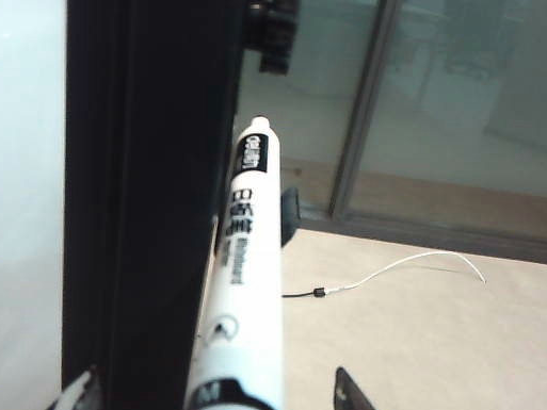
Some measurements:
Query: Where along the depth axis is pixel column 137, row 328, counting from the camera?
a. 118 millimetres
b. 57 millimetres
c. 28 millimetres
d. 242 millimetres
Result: a. 118 millimetres
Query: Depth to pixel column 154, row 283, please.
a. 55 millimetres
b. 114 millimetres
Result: b. 114 millimetres
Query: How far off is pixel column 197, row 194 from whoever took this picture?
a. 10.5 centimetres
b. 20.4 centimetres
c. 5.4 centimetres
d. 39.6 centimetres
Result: a. 10.5 centimetres
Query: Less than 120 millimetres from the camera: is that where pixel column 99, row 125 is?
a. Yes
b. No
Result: a. Yes
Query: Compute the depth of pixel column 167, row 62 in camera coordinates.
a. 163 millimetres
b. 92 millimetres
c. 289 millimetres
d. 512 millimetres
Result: b. 92 millimetres
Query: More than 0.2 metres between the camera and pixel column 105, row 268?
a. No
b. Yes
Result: a. No
